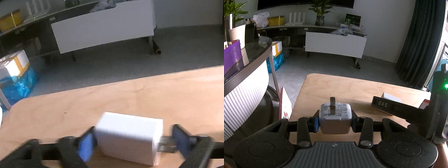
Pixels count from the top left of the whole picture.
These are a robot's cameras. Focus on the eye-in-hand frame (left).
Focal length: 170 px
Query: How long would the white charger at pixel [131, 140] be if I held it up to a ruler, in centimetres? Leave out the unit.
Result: 5.2
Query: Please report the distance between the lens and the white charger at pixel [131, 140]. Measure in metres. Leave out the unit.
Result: 0.104
